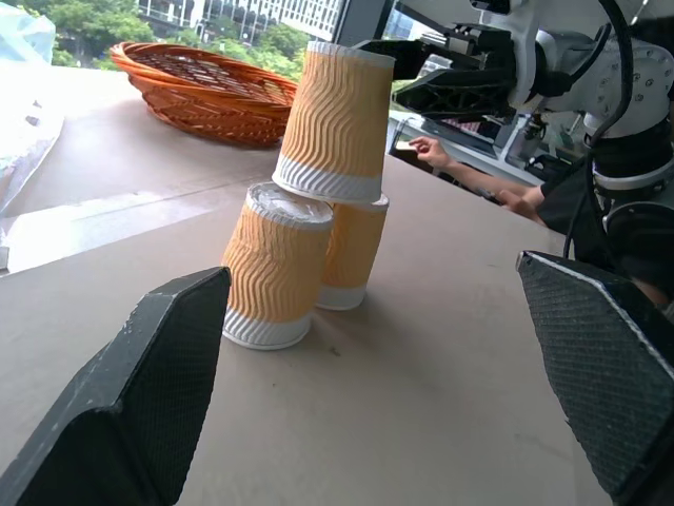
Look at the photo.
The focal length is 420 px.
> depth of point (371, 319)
Around 31.4 cm.
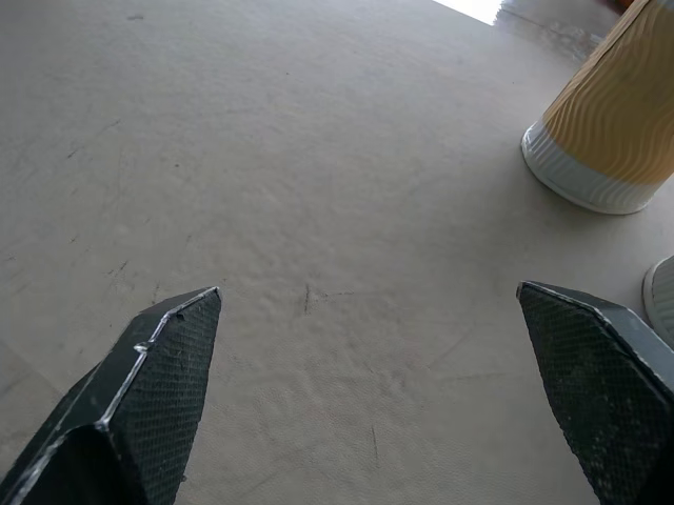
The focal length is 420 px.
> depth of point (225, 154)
Around 17.6 cm.
